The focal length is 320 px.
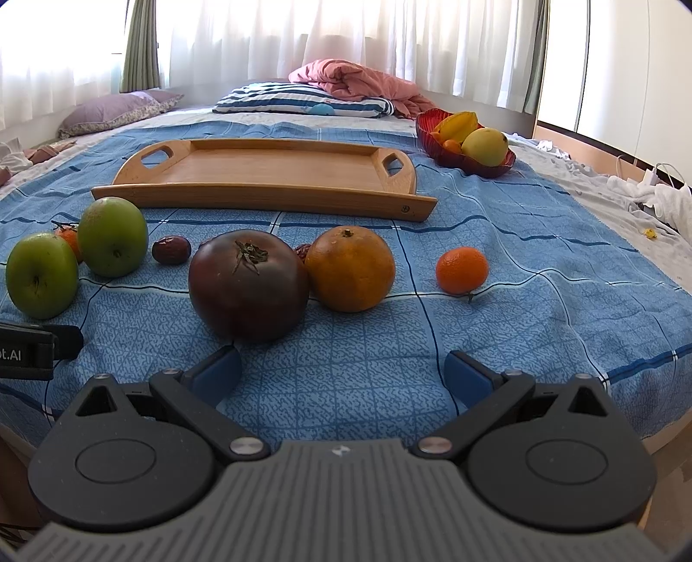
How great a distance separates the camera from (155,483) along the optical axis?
0.131 ft

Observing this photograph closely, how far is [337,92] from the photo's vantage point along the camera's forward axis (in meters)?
1.07

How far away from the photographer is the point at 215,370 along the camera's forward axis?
4.16 inches

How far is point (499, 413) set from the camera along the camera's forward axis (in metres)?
0.07

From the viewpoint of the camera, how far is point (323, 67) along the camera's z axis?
1056 millimetres

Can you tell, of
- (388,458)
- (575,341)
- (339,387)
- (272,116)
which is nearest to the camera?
(388,458)

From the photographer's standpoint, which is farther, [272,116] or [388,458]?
[272,116]

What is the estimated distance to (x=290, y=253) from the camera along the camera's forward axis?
0.17 metres

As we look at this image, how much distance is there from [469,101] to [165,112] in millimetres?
1637

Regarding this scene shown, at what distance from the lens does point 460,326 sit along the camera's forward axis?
0.17m

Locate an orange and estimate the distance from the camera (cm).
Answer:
(350, 268), 16.4 cm

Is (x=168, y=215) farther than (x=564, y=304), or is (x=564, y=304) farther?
(x=168, y=215)

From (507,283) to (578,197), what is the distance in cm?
50.4

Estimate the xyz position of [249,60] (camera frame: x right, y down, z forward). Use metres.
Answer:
(-0.496, -1.145, 1.393)

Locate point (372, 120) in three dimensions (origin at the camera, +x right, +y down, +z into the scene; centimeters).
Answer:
(10.5, -53.8, 103.4)

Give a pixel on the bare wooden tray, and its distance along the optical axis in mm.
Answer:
(268, 171), 385 mm

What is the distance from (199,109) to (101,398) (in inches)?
62.91

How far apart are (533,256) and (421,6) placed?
172.1cm

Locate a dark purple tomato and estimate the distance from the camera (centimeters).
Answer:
(248, 285), 14.2 centimeters

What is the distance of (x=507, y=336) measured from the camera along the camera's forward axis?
162mm
